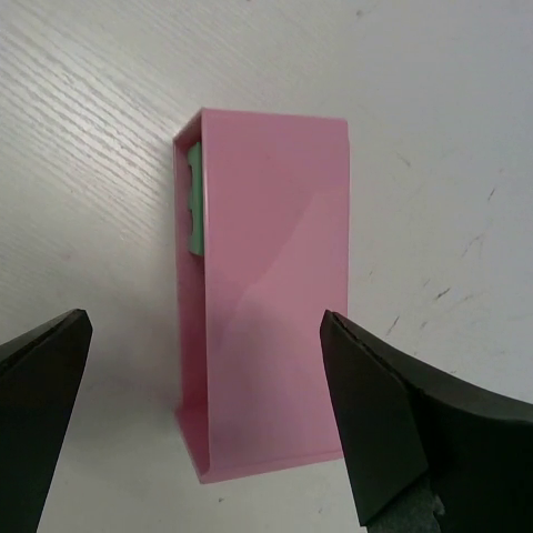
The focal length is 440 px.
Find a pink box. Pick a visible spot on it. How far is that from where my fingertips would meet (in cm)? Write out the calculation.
Where the fingertips would meet: pixel (205, 321), depth ≈ 14.9 cm
Pink box: pixel (253, 415), depth ≈ 20.2 cm
Ahead = object depth − fingertip depth = 20.2 − 14.9 = 5.3 cm
Right of the fingertips ≈ 2.0 cm
Down from the fingertips ≈ 5.0 cm
Total distance = √(ahead² + right² + down²) = √(5.3² + 2.0² + 5.0²) = 7.6 cm
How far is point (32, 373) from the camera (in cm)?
10.7
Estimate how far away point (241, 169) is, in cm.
18.5
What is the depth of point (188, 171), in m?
0.251
